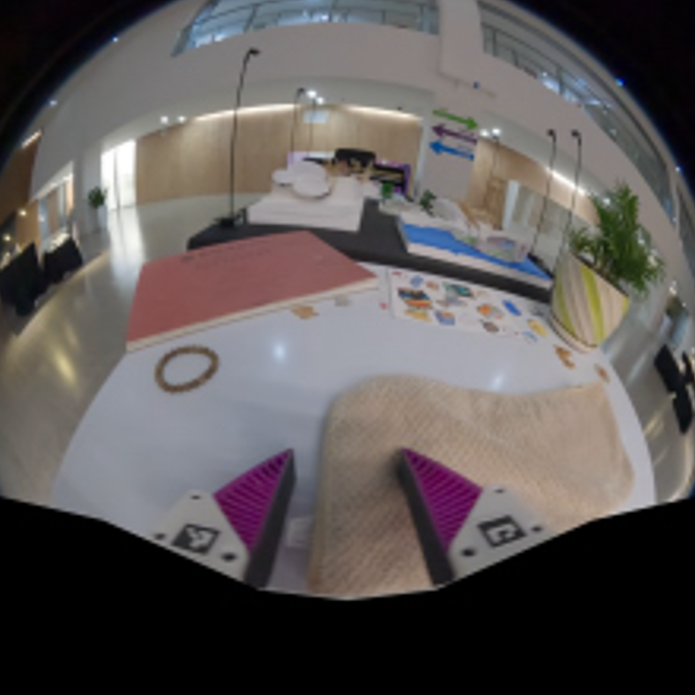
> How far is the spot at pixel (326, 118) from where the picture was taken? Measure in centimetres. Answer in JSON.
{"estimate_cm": 385.1}
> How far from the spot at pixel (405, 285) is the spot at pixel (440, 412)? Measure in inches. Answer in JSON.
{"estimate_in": 10.8}
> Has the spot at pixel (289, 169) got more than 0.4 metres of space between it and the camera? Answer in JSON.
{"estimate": true}
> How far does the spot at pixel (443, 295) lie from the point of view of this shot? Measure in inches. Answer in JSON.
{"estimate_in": 17.4}
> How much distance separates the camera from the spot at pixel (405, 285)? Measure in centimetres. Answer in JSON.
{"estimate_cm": 44.6}
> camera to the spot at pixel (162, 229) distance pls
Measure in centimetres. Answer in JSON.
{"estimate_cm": 320.5}
